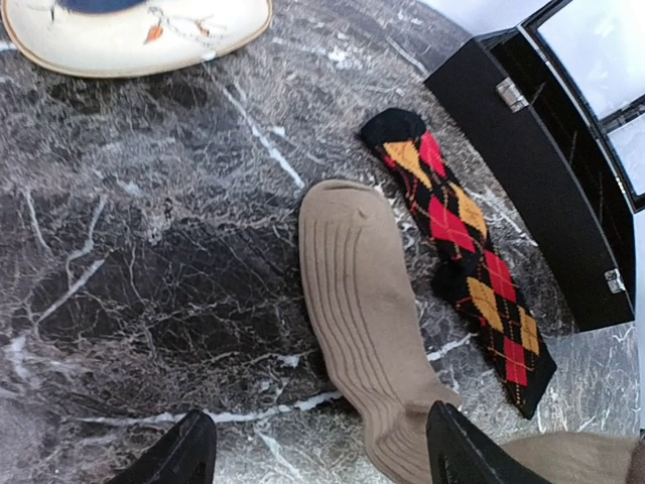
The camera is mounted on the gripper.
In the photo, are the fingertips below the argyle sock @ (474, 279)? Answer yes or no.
Yes.
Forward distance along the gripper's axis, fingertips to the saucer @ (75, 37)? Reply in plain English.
For the fingertips to be even with the saucer, the arm must advance 13.0 cm.
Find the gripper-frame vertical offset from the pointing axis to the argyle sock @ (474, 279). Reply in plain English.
For the arm to point straight at the argyle sock @ (474, 279), its up/down shift in gripper coordinates is 3.8 cm down.
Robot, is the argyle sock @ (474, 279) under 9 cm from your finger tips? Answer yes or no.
No.
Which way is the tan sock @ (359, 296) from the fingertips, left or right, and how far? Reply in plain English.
The lateral shift required before the jaws line up with the tan sock @ (359, 296) is 2.2 cm right.
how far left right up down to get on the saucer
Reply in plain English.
Lining up the fingers on the saucer means moving them 15.4 cm left and 14.2 cm up.
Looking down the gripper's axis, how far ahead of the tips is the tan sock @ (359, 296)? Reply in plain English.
The forward distance from the fingertips along the approach axis to the tan sock @ (359, 296) is 9.7 cm.
